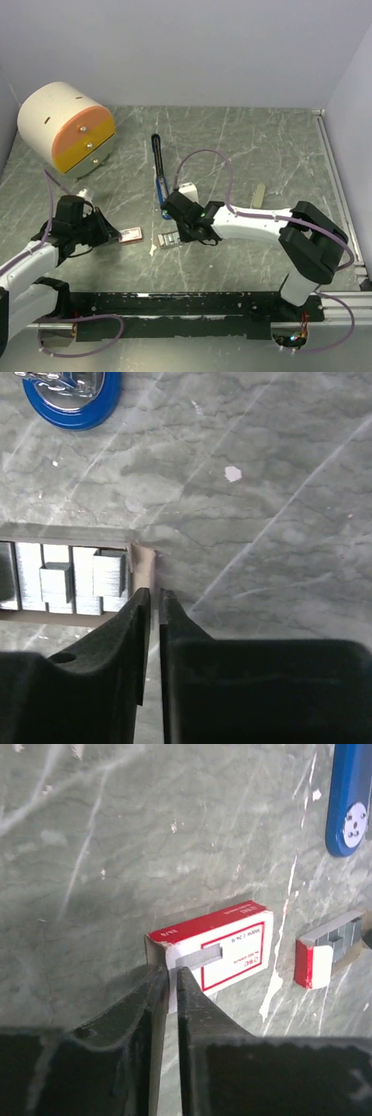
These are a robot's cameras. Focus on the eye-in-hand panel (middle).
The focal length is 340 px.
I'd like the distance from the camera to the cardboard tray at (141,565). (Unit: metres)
0.154 metres
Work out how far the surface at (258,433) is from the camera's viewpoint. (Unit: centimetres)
13.9 centimetres
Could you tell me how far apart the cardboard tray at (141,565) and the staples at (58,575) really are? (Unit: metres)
0.039 metres
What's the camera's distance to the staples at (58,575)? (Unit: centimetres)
15.2 centimetres
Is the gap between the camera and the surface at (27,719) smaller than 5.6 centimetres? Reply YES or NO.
YES
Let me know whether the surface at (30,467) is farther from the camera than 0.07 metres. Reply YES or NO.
YES
